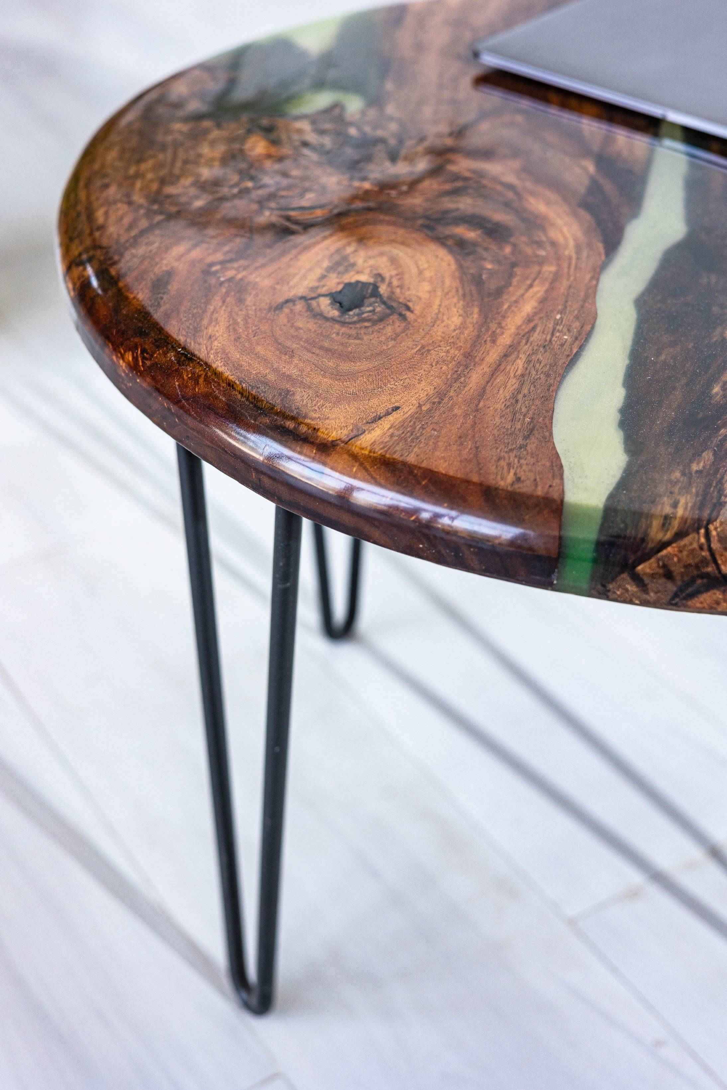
For the spot at pixel column 616, row 850 and the black metal rod at column 272, row 738, how much farther from the camera is the first in cm? No need to be exact. Reply in plain English.
That's about 34 cm.
How much distance separates the camera from the spot at pixel column 543, row 62 in cm? No need to be exact. Reply in plain English.
Its depth is about 109 cm.
From where this photo was taken, how far away is the spot at pixel column 514, row 823 in cm? No need to be exact. Reply in plain English.
136 cm from the camera.
Tell me the distance from the viewpoint to the spot at pixel column 662, row 421. [cm] No need to be exact. Reply in plain English.
Estimated at 80 cm.
For the log: distance between the spot at pixel column 616, row 850 and the black metal rod at column 272, row 738 in cm? No need to be exact. Reply in plain English.
I'd say 45 cm.
What is the direct line distance between the spot at pixel column 514, row 823 and the spot at pixel column 543, row 62 in cm? No need to be exact. Reply in plain English.
About 63 cm, straight-line.
